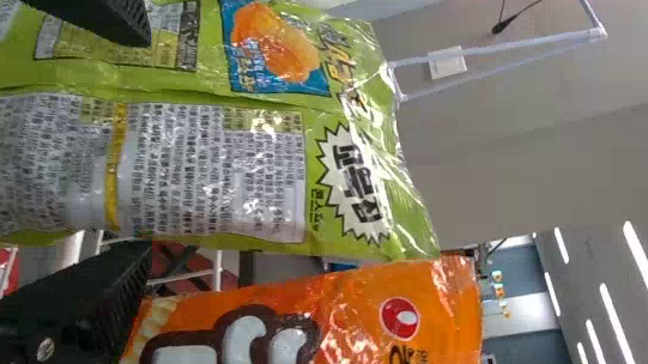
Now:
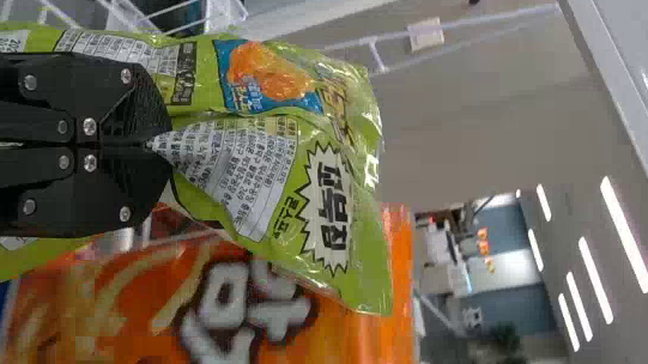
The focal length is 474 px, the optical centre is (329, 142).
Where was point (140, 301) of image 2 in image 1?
out of view
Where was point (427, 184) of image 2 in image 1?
[445, 222]
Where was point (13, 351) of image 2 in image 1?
out of view
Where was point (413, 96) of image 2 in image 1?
[433, 126]
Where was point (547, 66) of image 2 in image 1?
[579, 97]
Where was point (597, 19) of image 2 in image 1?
out of view
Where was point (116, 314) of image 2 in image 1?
out of view
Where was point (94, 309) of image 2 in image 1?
out of view
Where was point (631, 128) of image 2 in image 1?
out of view
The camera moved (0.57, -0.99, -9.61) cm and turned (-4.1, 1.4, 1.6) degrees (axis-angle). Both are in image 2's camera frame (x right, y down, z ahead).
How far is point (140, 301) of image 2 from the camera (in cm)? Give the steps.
Same point in image 1: out of view, so can't triangulate
Depth by eye ≈ 23.7 cm
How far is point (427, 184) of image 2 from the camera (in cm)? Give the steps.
Same point in image 1: (445, 222)
Lens distortion: small
Without the rotation = (445, 222) rotated by (4.1, -1.4, -1.6) degrees = (433, 184)
Parallax in x = 433 - 427 = 6 px, too small to triangulate
Depth by eye ≈ 188.8 cm
